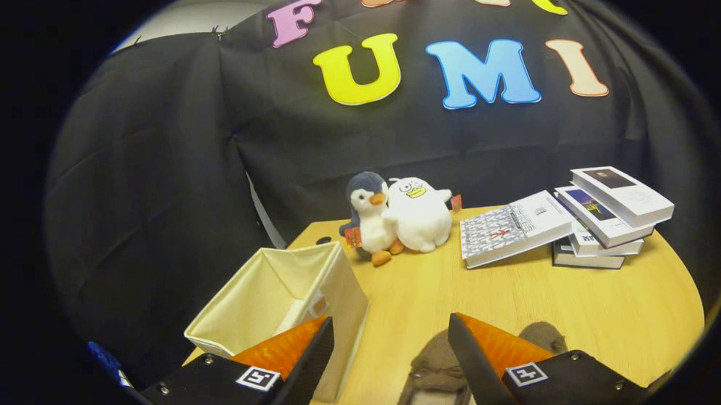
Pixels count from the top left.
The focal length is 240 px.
### Relative to the camera, is the white duck located at 418,213 nearer than the brown slipper located at 431,391? Format: JSON
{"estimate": false}

### Checking: how far is the cream fabric storage box located at 281,297 from my camera right now? In cm, please. Format: JSON
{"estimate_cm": 45.7}

### Is the surface at 253,149 or is the surface at 499,186 the farther one from the camera? Format: JSON
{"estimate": "surface at 253,149"}

### the depth at the surface at 521,177? In cm, please. Format: JSON
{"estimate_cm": 69.0}

### Which is closer to where the photo was taken from, the surface at 359,122 or the penguin located at 370,218? Format: JSON
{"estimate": "penguin located at 370,218"}

### What's the range from the camera to the surface at 504,336? In cm, please. Format: JSON
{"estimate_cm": 8.8}

### Give me the depth of the surface at 296,211. In cm, please. Format: JSON
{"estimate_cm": 106.1}

